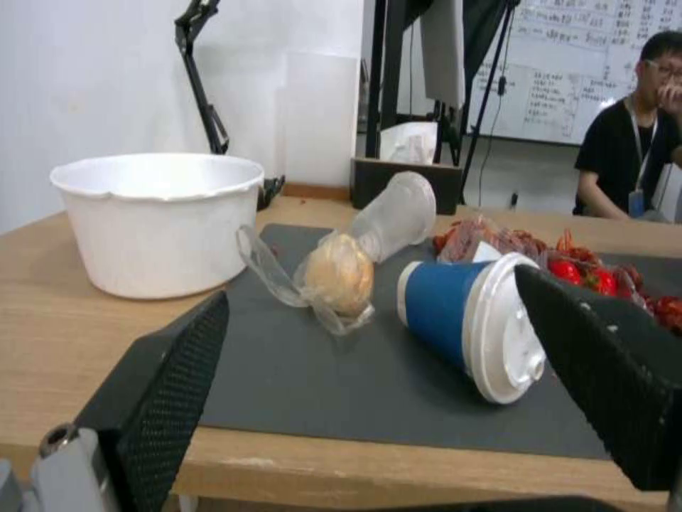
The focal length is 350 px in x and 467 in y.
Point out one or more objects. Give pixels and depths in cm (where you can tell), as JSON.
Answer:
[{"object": "blue cup", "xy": [462, 323], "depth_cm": 26.2}, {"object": "clear bag", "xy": [334, 274]}]

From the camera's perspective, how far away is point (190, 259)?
0.363 metres

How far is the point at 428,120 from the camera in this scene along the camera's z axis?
2.264m

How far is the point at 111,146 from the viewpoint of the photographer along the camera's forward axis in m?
0.807

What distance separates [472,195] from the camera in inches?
109.49

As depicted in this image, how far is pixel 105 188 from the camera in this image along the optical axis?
17.27 inches

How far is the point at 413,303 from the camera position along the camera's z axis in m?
0.323

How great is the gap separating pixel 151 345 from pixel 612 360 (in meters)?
0.108

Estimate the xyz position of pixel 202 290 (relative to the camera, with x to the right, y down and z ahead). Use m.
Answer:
(-0.153, 0.025, 0.387)

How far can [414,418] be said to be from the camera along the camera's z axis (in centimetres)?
25.5

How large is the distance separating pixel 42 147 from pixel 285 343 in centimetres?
85.3

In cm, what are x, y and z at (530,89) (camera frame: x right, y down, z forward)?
(133.6, -89.9, 240.5)

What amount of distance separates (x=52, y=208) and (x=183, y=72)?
0.429 meters

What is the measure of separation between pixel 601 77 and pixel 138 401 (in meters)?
3.134

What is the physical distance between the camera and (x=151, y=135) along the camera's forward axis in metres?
0.802

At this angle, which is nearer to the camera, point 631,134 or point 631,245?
point 631,245

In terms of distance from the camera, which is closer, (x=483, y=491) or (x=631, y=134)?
(x=483, y=491)

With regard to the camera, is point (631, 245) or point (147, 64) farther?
point (147, 64)
